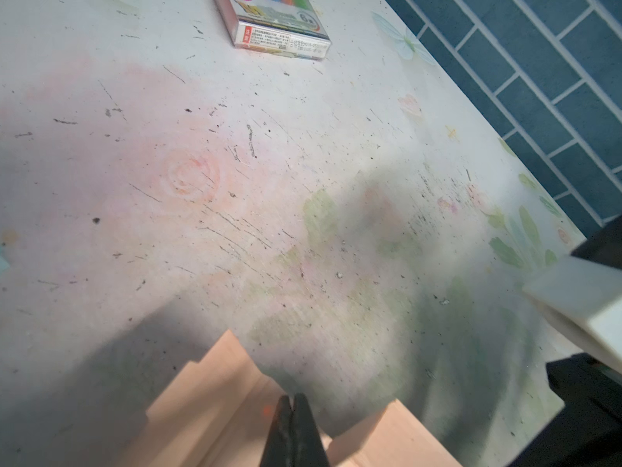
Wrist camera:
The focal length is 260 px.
### Of the spot at x=519, y=385 and the spot at x=325, y=317, which is a longer way from the camera? Format: JSON
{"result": "spot at x=519, y=385"}

### Which of these two is further from the camera: the spot at x=428, y=85, the spot at x=346, y=201? Format: JSON
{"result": "spot at x=428, y=85"}

### Let me know the depth of the spot at x=405, y=57. Answer in millimetres. Format: JSON
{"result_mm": 396}

### Is the spot at x=296, y=90 set back farther from the camera than the spot at x=321, y=419? Format: JSON
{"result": true}

### how far away is the spot at x=321, y=419 from the spot at x=325, y=317
Answer in millimetres. Format: JSON
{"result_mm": 53}

